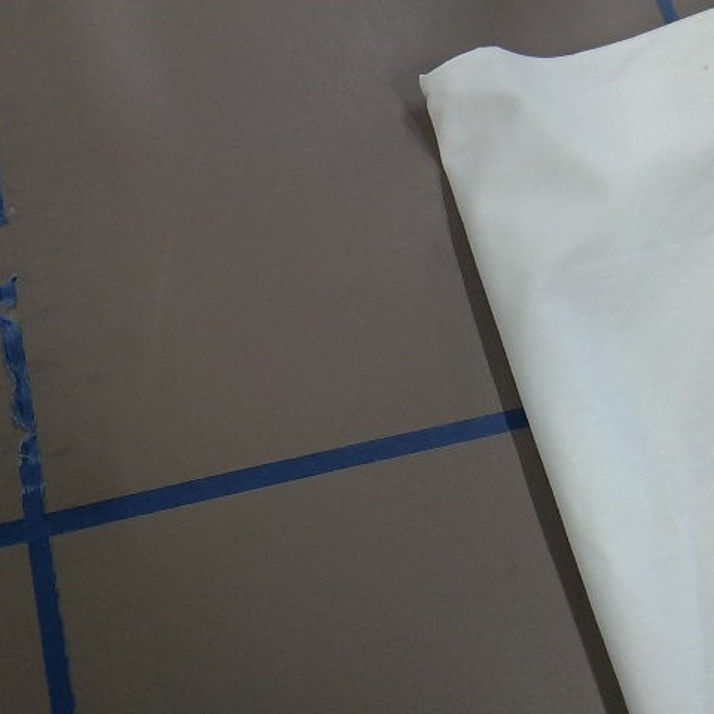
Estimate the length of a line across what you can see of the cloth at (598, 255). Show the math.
Physical span: about 31.2 cm
Endpoints: (598, 48), (598, 621)
Span in pixels = 621 - 48 = 573 px
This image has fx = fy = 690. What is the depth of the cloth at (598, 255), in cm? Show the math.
Distance = focal length * physical span / span in pixels = 690 * 31.2 / 573 = 37.6 cm
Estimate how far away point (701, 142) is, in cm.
39.1
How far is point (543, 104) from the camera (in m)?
0.384
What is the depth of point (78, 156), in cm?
34.5
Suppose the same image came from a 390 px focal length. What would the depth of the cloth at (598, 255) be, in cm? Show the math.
Distance = focal length * physical span / span in pixels = 390 * 31.2 / 573 = 21.2 cm
